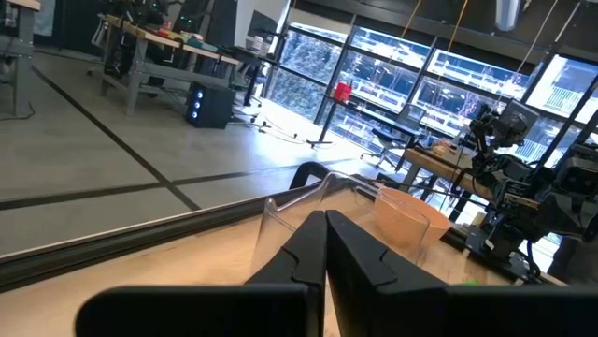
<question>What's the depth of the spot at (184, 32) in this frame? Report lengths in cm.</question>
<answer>Looks like 343 cm.</answer>
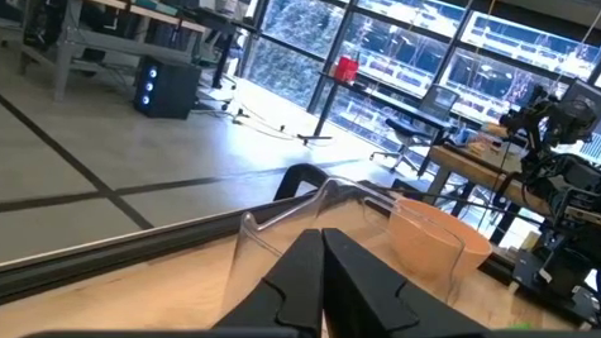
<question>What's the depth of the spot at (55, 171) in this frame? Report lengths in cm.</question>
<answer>Looks like 216 cm.</answer>
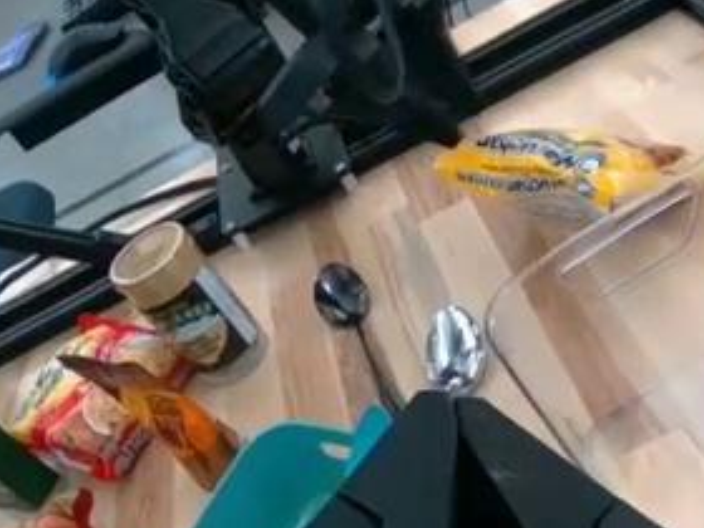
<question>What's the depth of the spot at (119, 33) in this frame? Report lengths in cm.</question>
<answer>Looks like 112 cm.</answer>
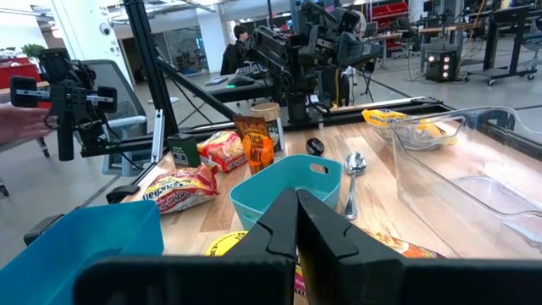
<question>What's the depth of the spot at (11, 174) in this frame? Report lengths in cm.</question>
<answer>Looks like 312 cm.</answer>
